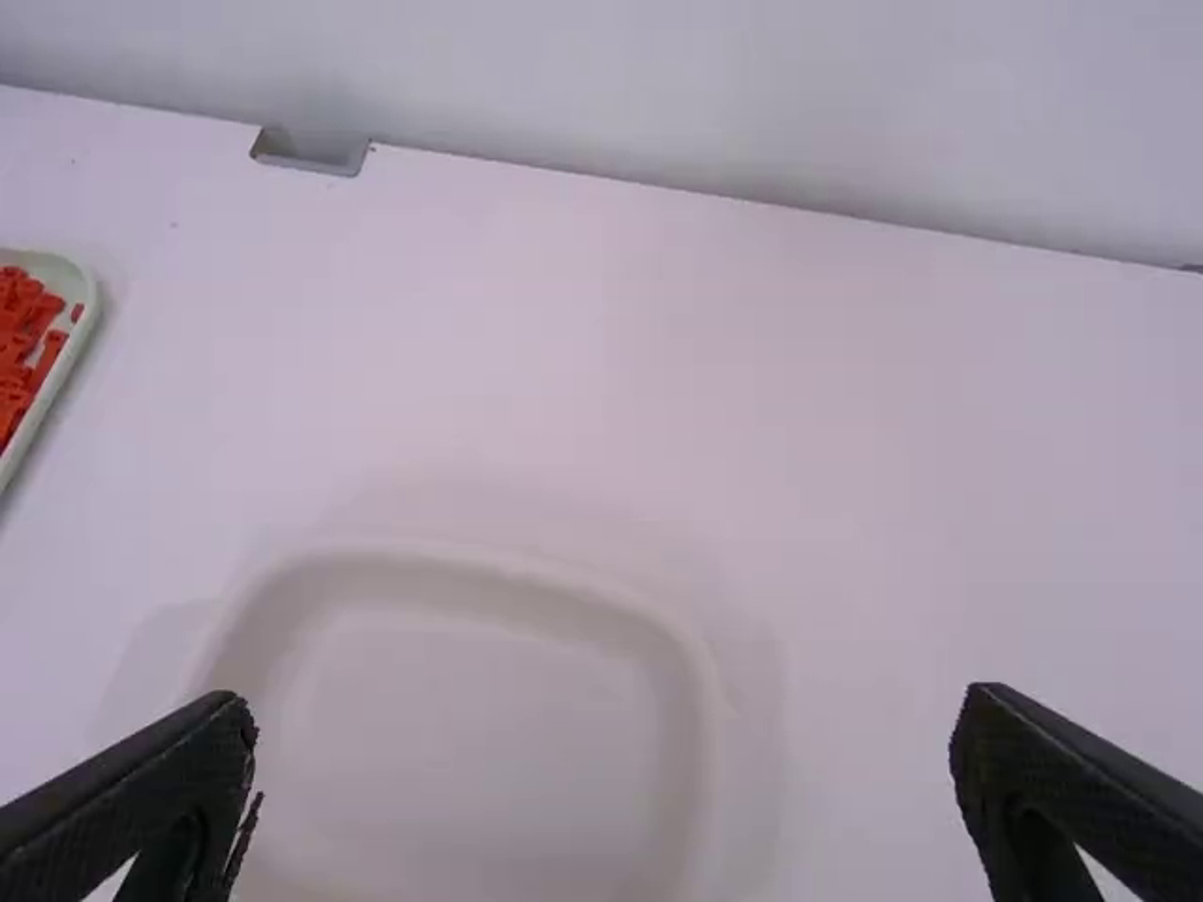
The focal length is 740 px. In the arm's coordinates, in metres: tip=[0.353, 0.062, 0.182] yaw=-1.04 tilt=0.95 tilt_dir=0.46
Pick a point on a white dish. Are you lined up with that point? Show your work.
White dish: pixel (470, 574)
Going straight down, the gripper lands at: (555, 815)
Offset right in the image: about -0.037 m
Offset up in the image: about 0.087 m
Image right, in the arm's axes = (cos(yaw), sin(yaw)) = (cos(-1.04), sin(-1.04)) = (0.506, -0.862)
Image up, in the arm's axes = (-sin(yaw), cos(yaw)) = (0.862, 0.506)
Move = offset right * image right + offset up * image up = -0.037 * (0.506, -0.862) + 0.087 * (0.862, 0.506) = (0.056, 0.076) m
Goal = tip + move = (0.353, 0.062) + (0.056, 0.076) = (0.409, 0.138) m
Distance to move = sqrt(0.056^2 + 0.076^2) = 0.094 m
Lined up (within 0.02 m)? 0.094 >= 0.02, so no
